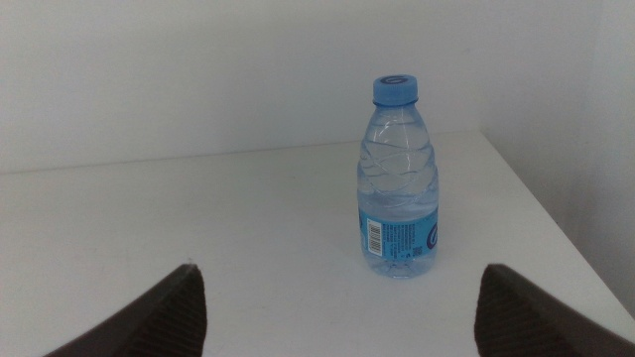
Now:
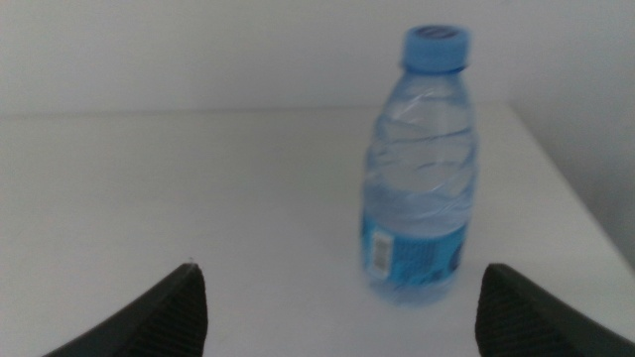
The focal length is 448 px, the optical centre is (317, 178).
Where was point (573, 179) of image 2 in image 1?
[545, 189]
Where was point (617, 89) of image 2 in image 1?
[568, 110]
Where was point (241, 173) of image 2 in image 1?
[264, 198]
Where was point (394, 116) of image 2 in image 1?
[373, 139]
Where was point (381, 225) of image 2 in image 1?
[371, 217]
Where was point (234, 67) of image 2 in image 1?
[251, 117]
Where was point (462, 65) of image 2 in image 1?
[414, 99]
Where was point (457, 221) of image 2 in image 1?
[426, 209]
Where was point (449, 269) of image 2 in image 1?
[428, 246]
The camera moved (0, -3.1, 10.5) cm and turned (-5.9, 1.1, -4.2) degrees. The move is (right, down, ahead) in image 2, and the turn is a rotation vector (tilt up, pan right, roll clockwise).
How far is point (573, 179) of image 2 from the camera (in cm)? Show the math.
Match in image 1: (545, 189)
Lens distortion: small
Corrected for the turn = (545, 189) rotated by (5.9, -1.1, 4.2) degrees = (535, 159)
Shift in x = 535 - 573 = -38 px
Pixels from centre = 535 - 317 = 218 px
Depth = (focal length * move right - pixels from centre * move ahead) / shift = (448 * 0 - 218 * 10.5) / (-38) = (0 - 2289) / (-38) = -2289 / (-38) = 60.2 cm
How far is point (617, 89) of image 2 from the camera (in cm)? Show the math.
Match in image 1: (568, 110)
Lens distortion: small
Corrected for the turn = (568, 110) rotated by (5.9, -1.1, 4.2) degrees = (567, 82)
Shift in x = 567 - 617 = -50 px
Pixels from centre = 567 - 317 = 250 px
Depth = (focal length * move right - pixels from centre * move ahead) / shift = (448 * 0 - 250 * 10.5) / (-50) = (0 - 2625) / (-50) = -2625 / (-50) = 52.5 cm
